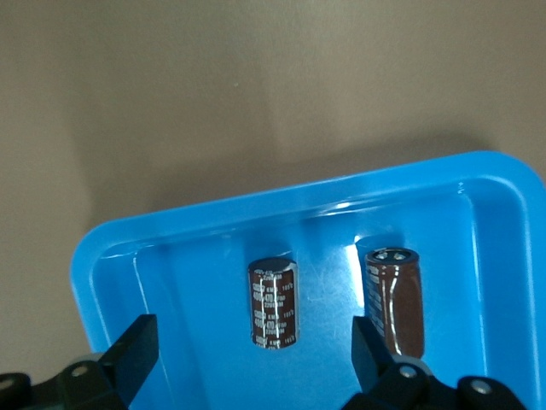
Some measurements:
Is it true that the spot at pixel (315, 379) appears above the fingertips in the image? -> No.
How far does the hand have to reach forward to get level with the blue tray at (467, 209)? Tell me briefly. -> 39 mm or so.
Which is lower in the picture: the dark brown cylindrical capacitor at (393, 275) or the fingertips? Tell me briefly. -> The fingertips are lower in the picture.
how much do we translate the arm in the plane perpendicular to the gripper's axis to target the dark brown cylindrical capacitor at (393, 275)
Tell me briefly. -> 75 mm right and 24 mm up, then it's aligned.
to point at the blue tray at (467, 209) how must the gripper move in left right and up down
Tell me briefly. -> 126 mm right and 58 mm up in the gripper's frame.
